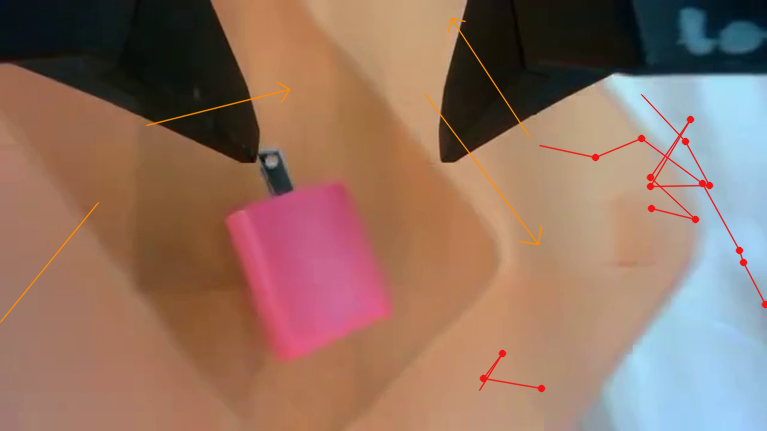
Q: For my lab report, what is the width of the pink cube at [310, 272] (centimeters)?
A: Probably around 3.2 centimetres.
